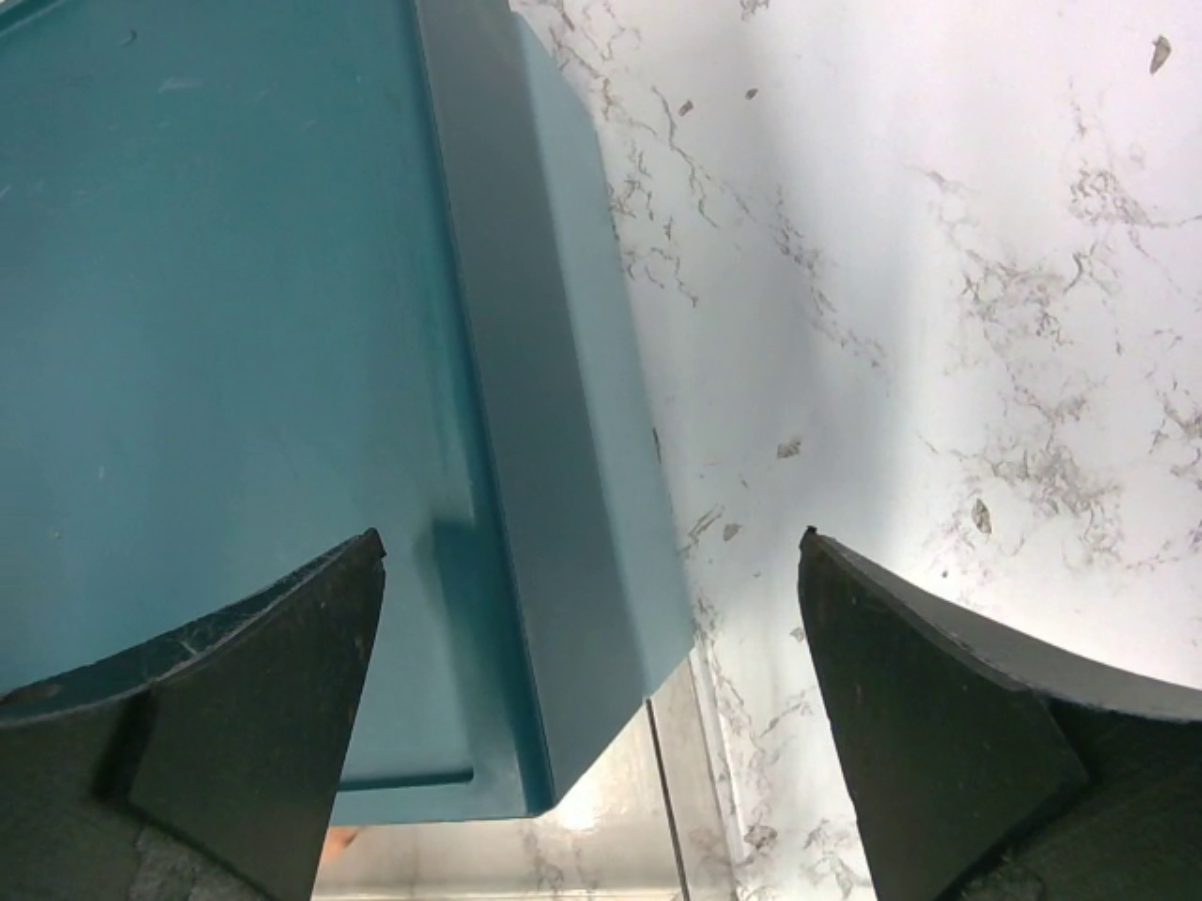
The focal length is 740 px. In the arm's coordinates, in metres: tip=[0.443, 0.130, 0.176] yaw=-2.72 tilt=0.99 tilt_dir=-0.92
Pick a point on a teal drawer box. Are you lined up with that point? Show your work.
Teal drawer box: pixel (314, 308)
Going straight down, the gripper lands at: (718, 533)
Gap right in the image ≈ -0.068 m
Gap up in the image ≈ 0.057 m
Image right, in the arm's axes = (cos(yaw), sin(yaw)) = (cos(-2.72), sin(-2.72)) = (-0.912, -0.409)
Image up, in the arm's axes = (-sin(yaw), cos(yaw)) = (0.409, -0.912)
Move = gap right × image right + gap up × image up = -0.068 × (-0.912, -0.409) + 0.057 × (0.409, -0.912) = (0.085, -0.024) m
New position = tip + move = (0.443, 0.130) + (0.085, -0.024) = (0.528, 0.106) m
Length of the move = √(0.085² + (-0.024)²) = 0.088 m
Lined up (within 0.02 m)? 0.088 ≥ 0.02, so no
